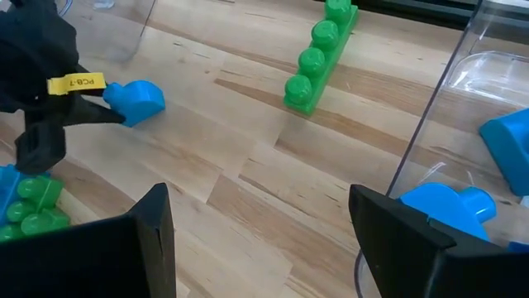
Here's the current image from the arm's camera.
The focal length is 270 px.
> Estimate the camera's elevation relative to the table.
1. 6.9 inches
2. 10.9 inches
2
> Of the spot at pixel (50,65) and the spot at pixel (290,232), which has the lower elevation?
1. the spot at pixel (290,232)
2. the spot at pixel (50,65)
1
